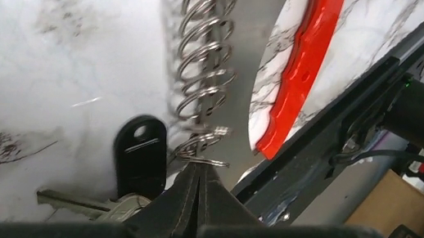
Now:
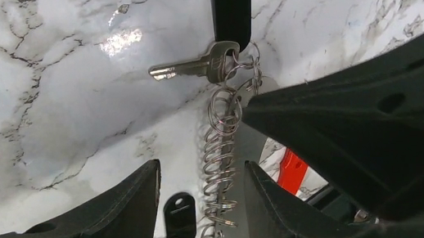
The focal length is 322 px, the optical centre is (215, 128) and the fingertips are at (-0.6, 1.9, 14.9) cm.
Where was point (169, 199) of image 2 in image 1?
[123, 128]
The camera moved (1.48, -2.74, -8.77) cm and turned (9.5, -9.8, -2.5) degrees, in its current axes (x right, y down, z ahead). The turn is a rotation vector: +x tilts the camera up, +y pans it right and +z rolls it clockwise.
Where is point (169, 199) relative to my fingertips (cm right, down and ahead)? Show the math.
Same point in image 1: (123, 128)
Lens distortion: small
Corrected for the turn = (123, 128) rotated by (-9.5, 9.8, 2.5) degrees = (179, 178)
Disparity in y = 178 - 199 = -21 px
Pixels from centre = 178 - 128 = 50 px
Depth = (focal length * move down - pixels from centre * move ahead) / disparity = (322 * (-2.74) - 50 * (-8.77)) / (-21) = (-882.28 - (-438.5)) / (-21) = -443.78 / (-21) = 21.1 cm
Right of the camera = (x - centre x) * depth / focal length = (169 - 215) * 21.1 / 322 = -3.0 cm
Down from the camera = (y - centre y) * depth / focal length = (199 - 128) * 21.1 / 322 = 4.7 cm
From the fingertips = (right, down, depth) - fingertips = (-3.0, 4.7, 21.1) - (-0.6, 1.9, 14.9) = (-2.4, 2.8, 6.2) cm
Between the fingers? no
